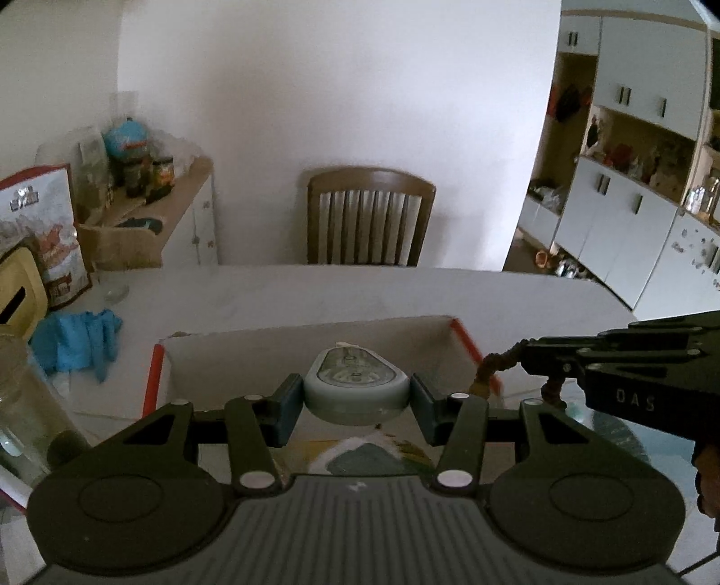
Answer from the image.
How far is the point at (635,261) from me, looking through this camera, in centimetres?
approx. 171.4 cm
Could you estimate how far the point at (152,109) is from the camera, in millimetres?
approx. 830 mm
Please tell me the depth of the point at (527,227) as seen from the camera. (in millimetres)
approx. 2847 mm
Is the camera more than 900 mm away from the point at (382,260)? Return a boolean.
true
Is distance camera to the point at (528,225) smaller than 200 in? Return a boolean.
true
